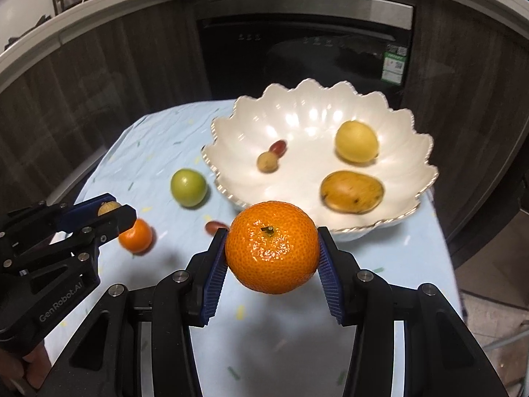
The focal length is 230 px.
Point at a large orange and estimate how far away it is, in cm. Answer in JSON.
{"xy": [271, 242], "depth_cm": 9.0}
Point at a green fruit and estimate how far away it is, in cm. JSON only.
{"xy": [187, 184], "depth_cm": 25.9}
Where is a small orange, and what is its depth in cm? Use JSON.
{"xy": [136, 239], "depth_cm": 22.1}
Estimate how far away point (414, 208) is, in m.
0.17
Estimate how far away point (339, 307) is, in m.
0.07
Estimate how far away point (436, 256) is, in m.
0.19
